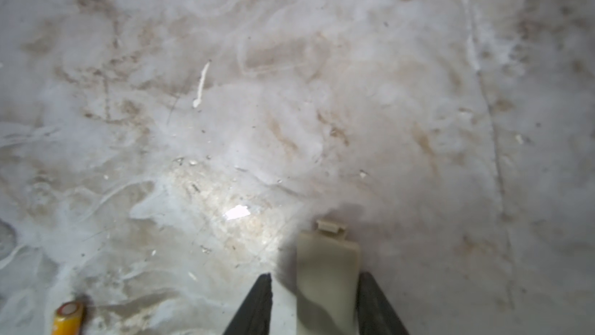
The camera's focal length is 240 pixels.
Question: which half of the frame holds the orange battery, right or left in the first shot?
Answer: left

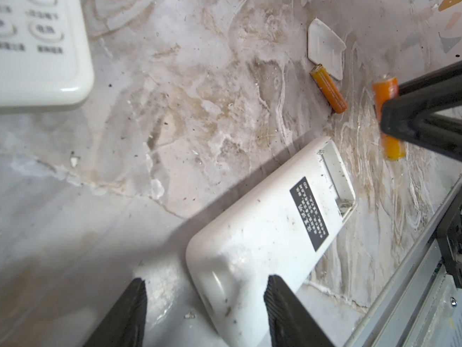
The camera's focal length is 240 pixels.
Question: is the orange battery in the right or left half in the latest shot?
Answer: right

